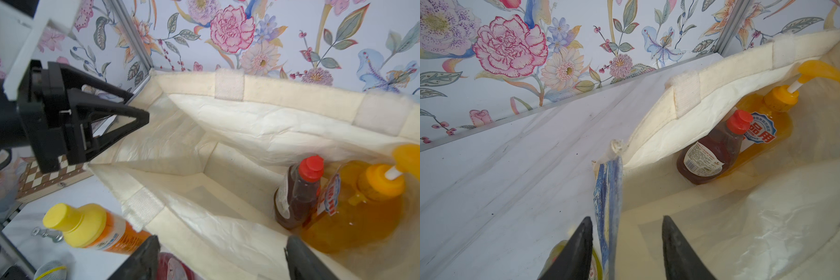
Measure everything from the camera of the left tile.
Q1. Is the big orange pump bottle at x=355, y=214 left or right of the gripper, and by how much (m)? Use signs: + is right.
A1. 0.156

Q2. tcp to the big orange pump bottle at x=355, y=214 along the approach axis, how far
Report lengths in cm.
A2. 8.9

